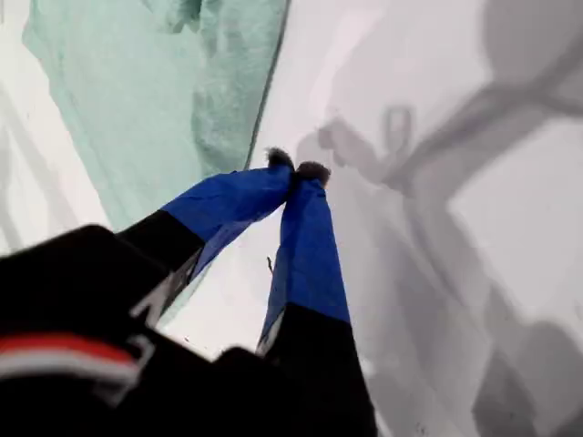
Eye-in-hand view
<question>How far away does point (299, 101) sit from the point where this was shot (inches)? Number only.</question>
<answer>7.8</answer>
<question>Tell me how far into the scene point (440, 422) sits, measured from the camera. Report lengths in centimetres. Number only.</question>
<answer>18.3</answer>
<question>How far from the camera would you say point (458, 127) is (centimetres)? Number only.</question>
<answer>15.0</answer>
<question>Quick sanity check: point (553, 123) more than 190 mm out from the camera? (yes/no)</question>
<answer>no</answer>
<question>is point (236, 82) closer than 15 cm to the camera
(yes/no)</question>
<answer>no</answer>
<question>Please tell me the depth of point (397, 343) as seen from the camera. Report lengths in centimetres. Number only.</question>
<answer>19.0</answer>
